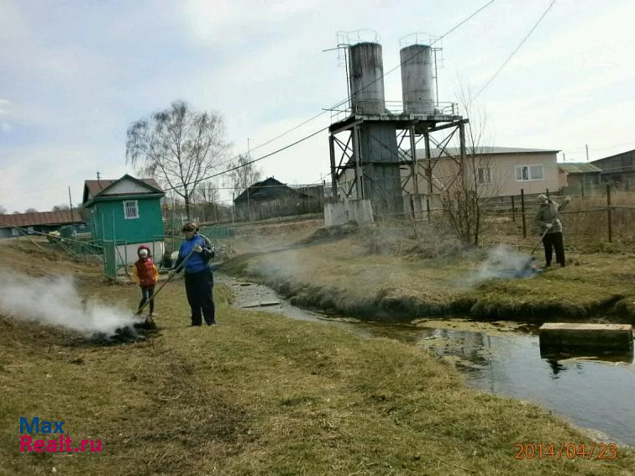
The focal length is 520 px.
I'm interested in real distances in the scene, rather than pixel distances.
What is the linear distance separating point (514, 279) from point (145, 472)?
11.1m

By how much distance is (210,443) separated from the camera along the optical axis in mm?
4844

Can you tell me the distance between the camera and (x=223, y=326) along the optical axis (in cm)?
1005

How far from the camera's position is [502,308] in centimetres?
1170

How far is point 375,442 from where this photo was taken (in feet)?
15.4

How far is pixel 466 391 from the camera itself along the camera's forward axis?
20.7 feet

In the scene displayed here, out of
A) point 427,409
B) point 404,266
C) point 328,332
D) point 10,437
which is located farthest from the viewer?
point 404,266

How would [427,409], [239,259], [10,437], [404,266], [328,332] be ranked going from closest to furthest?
1. [10,437]
2. [427,409]
3. [328,332]
4. [404,266]
5. [239,259]

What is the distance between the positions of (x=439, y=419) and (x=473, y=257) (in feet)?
42.6

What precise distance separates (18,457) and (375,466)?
290cm

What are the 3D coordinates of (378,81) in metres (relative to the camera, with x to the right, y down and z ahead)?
(3.78, -9.76, 32.53)

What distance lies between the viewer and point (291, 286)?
18539 millimetres

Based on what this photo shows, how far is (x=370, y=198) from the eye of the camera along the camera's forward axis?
31.6 m

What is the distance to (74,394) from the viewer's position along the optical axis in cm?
593

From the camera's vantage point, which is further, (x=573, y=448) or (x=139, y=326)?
(x=139, y=326)

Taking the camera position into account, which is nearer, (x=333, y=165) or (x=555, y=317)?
(x=555, y=317)

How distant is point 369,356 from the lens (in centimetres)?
788

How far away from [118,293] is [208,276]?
791 centimetres

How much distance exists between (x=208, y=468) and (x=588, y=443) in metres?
3.41

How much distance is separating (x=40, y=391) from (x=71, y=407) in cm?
56

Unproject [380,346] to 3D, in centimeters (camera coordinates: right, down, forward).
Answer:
(104, 177, 858)

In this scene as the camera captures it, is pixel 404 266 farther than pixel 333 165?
No

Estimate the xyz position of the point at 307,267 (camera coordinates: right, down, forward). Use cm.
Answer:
(-43, 120, 2133)
